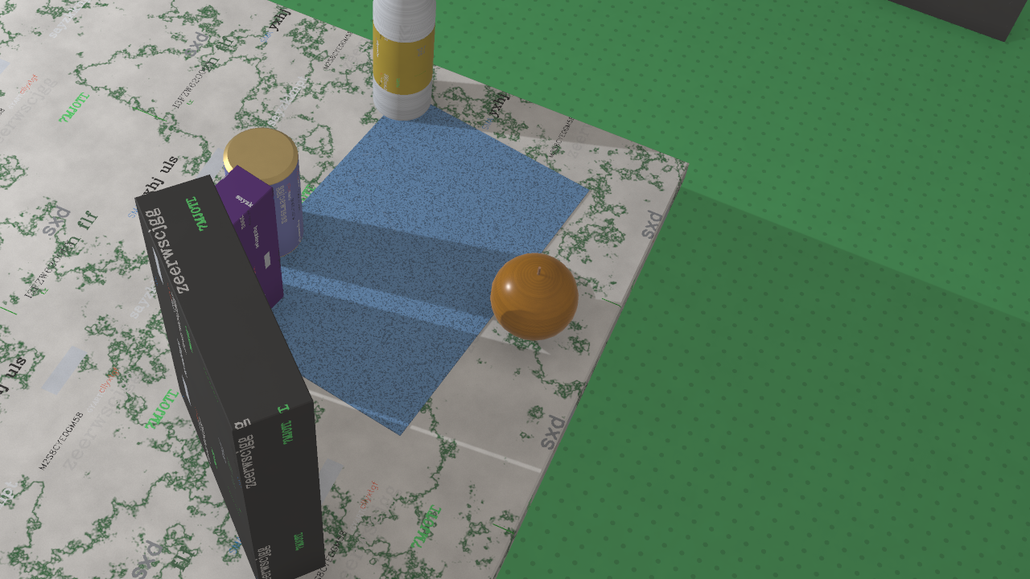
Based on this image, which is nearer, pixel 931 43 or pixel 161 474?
pixel 161 474

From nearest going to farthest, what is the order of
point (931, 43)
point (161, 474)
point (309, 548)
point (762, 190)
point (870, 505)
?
point (309, 548), point (161, 474), point (870, 505), point (762, 190), point (931, 43)

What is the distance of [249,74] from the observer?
1.45m

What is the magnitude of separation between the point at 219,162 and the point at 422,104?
21.3 centimetres

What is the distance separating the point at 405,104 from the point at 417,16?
120mm

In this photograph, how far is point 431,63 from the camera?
138.8 cm

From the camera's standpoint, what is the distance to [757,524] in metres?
2.20

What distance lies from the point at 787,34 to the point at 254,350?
81.52 inches

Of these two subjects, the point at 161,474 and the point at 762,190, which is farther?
the point at 762,190

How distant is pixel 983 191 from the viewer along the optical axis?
2618 mm

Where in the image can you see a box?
(236, 378)

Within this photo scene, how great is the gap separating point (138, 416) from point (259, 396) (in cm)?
34.4

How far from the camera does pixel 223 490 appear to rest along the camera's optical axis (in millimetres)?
1157

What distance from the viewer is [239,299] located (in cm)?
96.2

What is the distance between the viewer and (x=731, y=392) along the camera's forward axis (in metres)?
2.33

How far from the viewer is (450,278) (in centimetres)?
132.9

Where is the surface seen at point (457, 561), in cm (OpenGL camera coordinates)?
(-4.8, -22.9, -117.4)

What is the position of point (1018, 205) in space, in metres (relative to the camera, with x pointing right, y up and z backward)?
(0.939, 0.157, -2.607)
